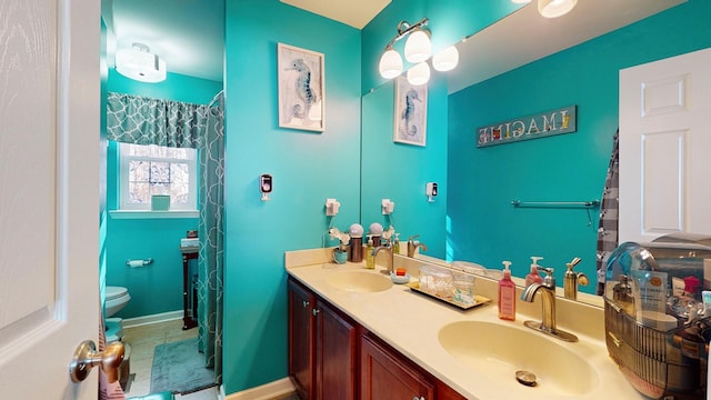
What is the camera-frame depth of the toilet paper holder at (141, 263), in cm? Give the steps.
Opposite edges: (125, 264), (153, 261)
Physical size across the line of sight ≈ 27.8 cm
Size in pixels = √((153 - 125)² + (264 - 261)²) = 28 px
Focal length ≈ 280 px
Depth = focal length × physical size / size in pixels = 280 × 27.8 / 28 = 278.0 cm
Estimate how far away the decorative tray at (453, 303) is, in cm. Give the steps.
Opposite edges: (407, 284), (489, 302)
Physical size across the line of sight ≈ 36.8 cm
Size in pixels = √((489 - 407)² + (302 - 284)²) = 84 px
Depth = focal length × physical size / size in pixels = 280 × 36.8 / 84 = 122.7 cm
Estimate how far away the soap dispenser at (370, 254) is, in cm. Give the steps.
Opposite edges: (369, 236), (370, 269)
Physical size across the line of sight ≈ 22.1 cm
Size in pixels = √((370 - 369)² + (269 - 236)²) = 33 px
Depth = focal length × physical size / size in pixels = 280 × 22.1 / 33 = 187.5 cm
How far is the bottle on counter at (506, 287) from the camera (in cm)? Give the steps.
Opposite edges: (506, 260), (506, 320)
Physical size across the line of sight ≈ 22.9 cm
Size in pixels = 320 - 260 = 60 px
Depth = focal length × physical size / size in pixels = 280 × 22.9 / 60 = 106.9 cm
